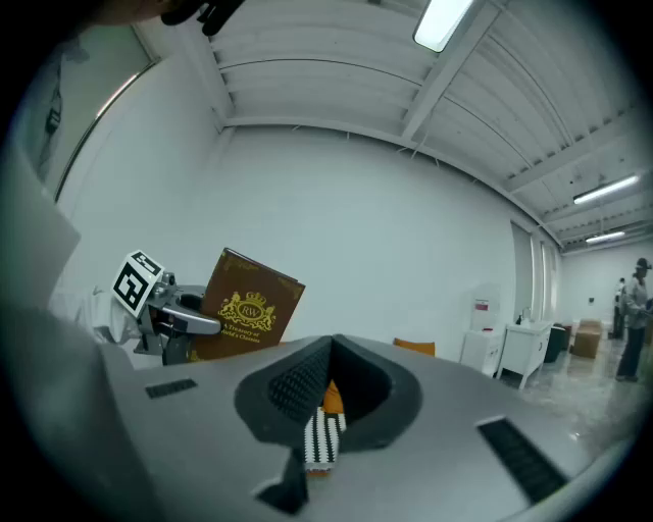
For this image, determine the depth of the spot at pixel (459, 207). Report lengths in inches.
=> Looks like 55.8 in.
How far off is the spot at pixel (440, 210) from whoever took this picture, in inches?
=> I'd estimate 54.2 in.
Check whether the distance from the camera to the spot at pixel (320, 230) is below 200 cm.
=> yes
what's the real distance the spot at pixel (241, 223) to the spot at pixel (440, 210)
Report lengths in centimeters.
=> Estimated: 192.6 cm.
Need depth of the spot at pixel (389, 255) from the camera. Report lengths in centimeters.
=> Somewhere near 125.2 cm.
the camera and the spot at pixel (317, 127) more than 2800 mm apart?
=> no
